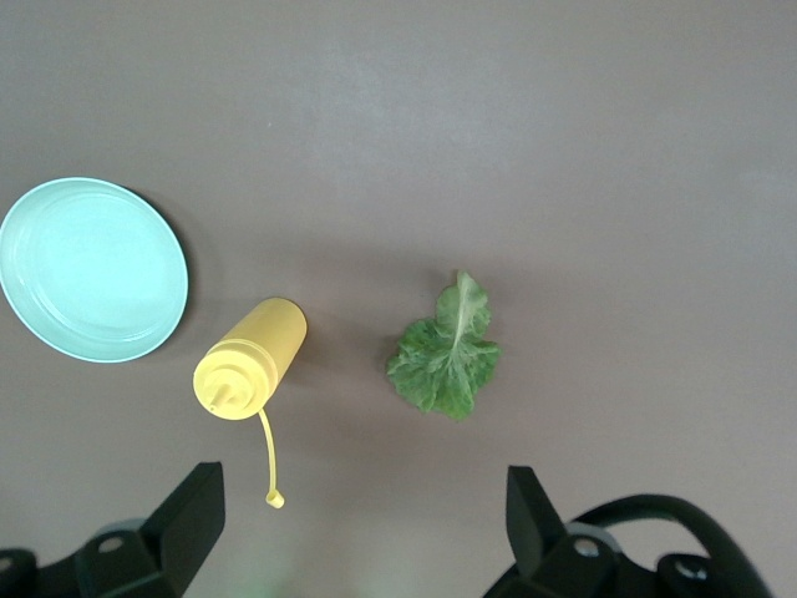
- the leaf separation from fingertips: 38 centimetres.
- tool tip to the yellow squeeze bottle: 24 centimetres.
